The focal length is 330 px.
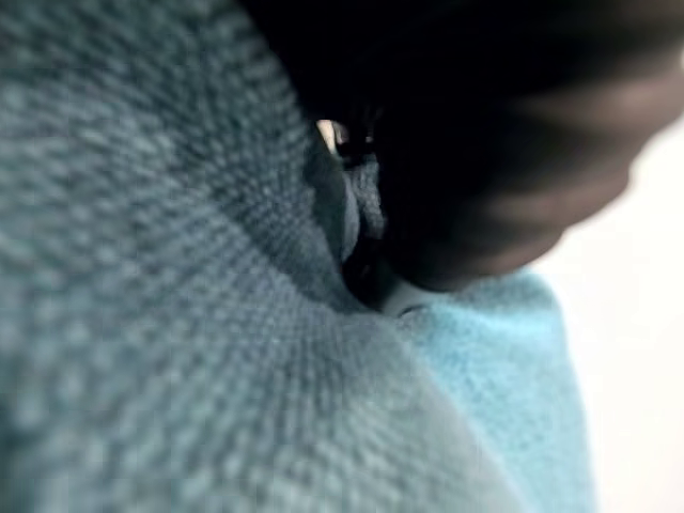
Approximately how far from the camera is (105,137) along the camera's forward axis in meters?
0.047

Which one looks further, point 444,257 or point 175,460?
point 444,257

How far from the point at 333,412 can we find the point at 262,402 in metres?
0.017

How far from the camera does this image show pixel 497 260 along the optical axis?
0.236ft

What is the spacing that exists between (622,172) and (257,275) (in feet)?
0.219

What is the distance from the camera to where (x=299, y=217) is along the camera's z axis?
0.258 feet

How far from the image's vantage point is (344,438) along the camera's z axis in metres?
0.066

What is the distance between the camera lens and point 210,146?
6.1 cm

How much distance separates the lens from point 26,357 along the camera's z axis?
3.5 centimetres

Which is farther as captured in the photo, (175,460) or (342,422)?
(342,422)

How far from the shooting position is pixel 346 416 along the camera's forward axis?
69 millimetres

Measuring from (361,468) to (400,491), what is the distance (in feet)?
0.033

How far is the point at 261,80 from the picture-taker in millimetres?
62

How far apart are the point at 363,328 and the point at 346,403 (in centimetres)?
2.2

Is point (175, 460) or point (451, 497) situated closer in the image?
point (175, 460)

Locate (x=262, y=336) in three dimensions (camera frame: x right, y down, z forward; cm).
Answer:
(-1.7, 1.2, 6.4)

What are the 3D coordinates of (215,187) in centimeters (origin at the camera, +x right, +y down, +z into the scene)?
(-2.5, -1.6, 6.3)
